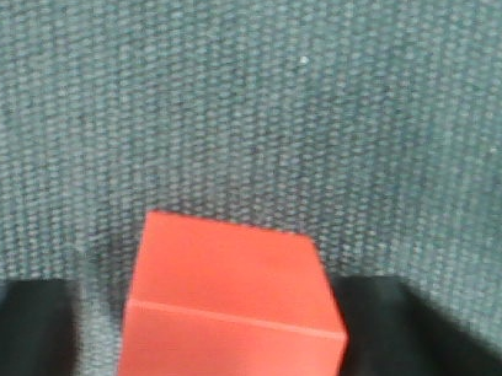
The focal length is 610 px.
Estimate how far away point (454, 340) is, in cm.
9.3
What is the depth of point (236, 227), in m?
0.13
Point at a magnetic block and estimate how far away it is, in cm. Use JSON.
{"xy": [236, 337], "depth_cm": 9.2}
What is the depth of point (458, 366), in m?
0.09
